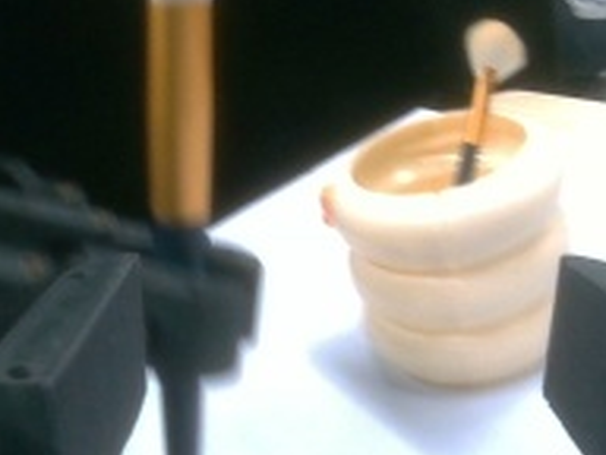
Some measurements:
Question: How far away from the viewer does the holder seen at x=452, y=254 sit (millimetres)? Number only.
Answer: 271

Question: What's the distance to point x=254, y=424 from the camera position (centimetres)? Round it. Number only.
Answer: 33

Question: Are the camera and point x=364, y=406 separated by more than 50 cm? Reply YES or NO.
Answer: NO.

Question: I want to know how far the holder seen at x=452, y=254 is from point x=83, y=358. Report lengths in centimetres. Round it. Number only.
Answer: 21

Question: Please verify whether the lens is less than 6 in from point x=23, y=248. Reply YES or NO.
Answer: NO.

